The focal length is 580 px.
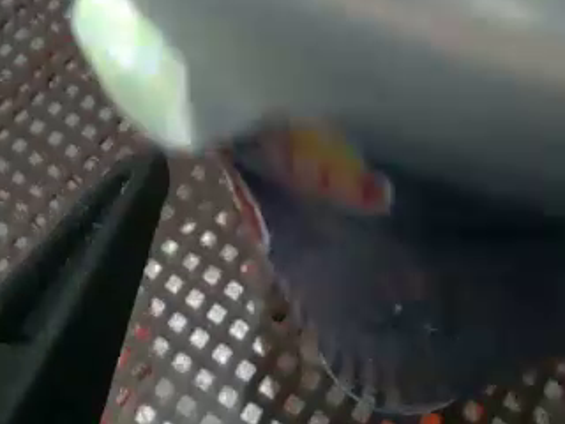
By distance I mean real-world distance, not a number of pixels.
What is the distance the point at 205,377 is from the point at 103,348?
0.120 metres

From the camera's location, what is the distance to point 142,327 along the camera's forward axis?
0.723 ft

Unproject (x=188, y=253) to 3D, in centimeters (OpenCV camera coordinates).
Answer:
(-3.5, 1.6, 22.8)

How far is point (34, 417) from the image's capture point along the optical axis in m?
0.075

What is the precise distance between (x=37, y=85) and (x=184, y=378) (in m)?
0.138

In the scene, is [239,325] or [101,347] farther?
[239,325]

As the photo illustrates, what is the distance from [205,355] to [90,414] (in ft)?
0.402

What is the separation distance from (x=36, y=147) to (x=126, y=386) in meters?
0.104

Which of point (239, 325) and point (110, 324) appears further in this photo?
point (239, 325)

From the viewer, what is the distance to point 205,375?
8.32 inches

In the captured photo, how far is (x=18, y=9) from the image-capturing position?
26.7 cm

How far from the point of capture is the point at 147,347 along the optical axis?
0.218m

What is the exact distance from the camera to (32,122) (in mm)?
250

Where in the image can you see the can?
(452, 301)

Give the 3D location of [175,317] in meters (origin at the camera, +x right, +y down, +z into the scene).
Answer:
(-0.039, 0.039, 0.221)

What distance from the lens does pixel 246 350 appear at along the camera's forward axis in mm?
212

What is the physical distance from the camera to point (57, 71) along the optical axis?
25.7 cm
